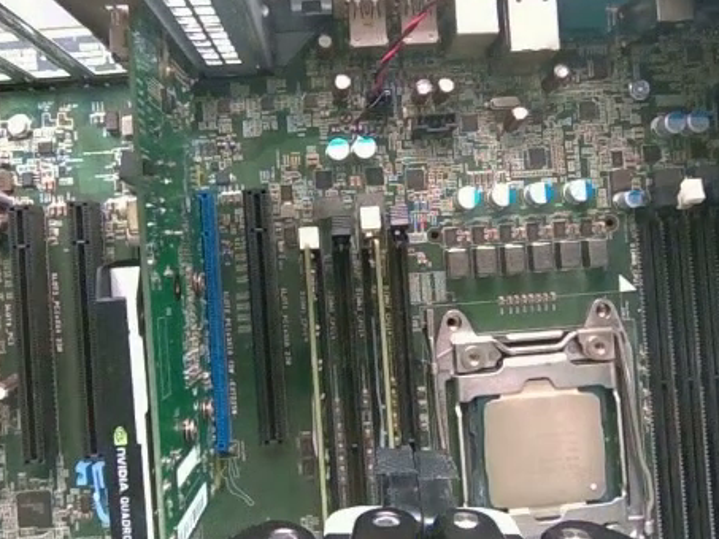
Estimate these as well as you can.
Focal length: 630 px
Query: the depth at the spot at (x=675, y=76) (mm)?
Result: 233 millimetres
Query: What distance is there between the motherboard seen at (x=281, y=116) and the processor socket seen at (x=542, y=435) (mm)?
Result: 149 millimetres
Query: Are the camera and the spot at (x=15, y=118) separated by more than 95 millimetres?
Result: yes
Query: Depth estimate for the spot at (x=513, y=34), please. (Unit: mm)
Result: 202 millimetres
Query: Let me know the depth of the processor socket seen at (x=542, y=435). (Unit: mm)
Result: 227 millimetres
